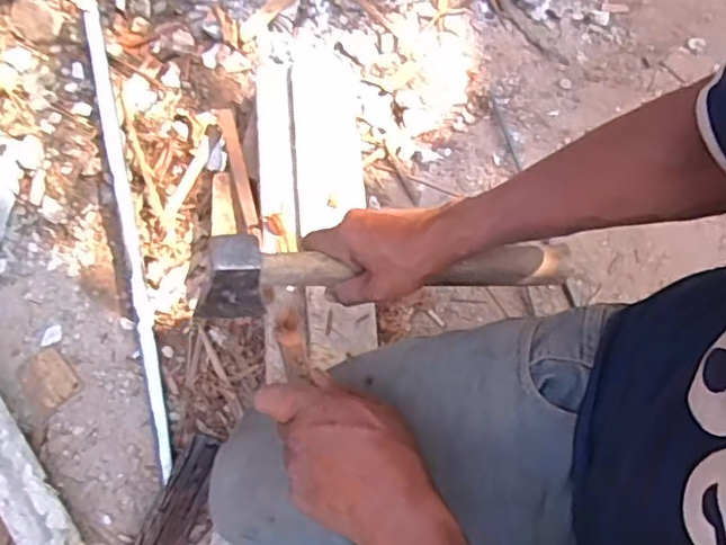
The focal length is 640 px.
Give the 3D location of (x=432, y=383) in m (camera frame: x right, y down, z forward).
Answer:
(0.053, 0.084, 0.482)

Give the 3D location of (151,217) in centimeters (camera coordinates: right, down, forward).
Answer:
(-26.0, -6.7, 78.6)

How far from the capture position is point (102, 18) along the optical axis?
856 mm

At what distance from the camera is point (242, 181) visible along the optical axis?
2.457 ft

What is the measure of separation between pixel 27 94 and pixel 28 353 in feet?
1.086

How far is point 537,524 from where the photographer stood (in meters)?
0.441

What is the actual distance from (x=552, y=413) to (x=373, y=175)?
0.447m

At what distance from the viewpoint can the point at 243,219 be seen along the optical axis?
72.8 centimetres

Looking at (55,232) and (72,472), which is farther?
(55,232)

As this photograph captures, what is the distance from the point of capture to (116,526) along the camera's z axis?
0.706 meters

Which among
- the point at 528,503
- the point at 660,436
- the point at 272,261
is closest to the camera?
the point at 660,436

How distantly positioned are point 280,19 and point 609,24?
0.457 metres

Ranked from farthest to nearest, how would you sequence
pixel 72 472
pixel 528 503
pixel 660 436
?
pixel 72 472 > pixel 528 503 > pixel 660 436

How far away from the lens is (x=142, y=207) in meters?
0.792

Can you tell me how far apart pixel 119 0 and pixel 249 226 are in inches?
15.84

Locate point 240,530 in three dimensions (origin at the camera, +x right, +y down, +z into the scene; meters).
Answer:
(-0.102, 0.215, 0.531)

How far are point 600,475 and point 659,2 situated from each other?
75.2 centimetres

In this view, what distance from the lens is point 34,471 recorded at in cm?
67.8

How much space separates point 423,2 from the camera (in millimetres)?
888

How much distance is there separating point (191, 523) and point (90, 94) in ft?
1.796

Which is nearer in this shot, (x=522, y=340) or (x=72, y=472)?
(x=522, y=340)

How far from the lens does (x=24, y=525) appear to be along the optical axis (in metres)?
0.651

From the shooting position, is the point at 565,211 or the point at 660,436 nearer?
the point at 660,436
